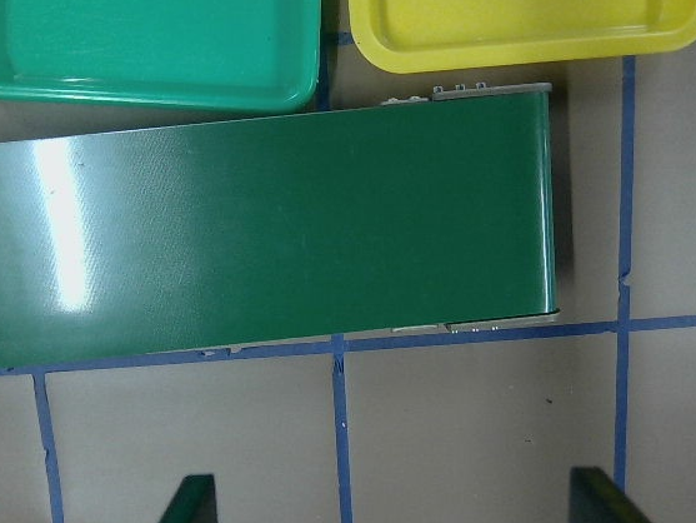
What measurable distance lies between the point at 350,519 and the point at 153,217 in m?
0.307

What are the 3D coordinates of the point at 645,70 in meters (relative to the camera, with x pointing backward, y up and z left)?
(-0.451, 0.147, -0.229)

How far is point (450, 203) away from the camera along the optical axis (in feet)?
1.282

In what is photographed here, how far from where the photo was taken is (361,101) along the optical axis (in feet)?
1.471

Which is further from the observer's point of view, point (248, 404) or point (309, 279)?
point (248, 404)

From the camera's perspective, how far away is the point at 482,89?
1.249 feet

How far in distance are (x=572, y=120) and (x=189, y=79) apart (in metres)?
0.296

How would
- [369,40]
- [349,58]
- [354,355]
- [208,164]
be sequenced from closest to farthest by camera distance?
[208,164], [369,40], [349,58], [354,355]

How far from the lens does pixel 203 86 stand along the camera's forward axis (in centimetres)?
43.6

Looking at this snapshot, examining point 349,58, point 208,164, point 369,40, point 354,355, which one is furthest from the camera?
point 354,355

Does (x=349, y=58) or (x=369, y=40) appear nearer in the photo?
(x=369, y=40)

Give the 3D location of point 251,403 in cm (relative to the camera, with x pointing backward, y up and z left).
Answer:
(-48.0, -11.8, 8.0)

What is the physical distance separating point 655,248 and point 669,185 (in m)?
0.051

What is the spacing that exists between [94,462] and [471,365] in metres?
0.326

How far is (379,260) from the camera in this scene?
393 millimetres

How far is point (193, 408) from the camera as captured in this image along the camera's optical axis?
0.479 m

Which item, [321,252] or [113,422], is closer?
[321,252]

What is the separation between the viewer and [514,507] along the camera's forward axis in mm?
502

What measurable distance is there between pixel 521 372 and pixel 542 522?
141 millimetres

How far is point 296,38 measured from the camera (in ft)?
1.404

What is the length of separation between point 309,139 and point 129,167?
0.119 metres

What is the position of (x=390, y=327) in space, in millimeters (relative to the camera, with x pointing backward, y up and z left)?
(-399, -45, -29)

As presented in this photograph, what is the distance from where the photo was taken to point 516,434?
49.2 cm
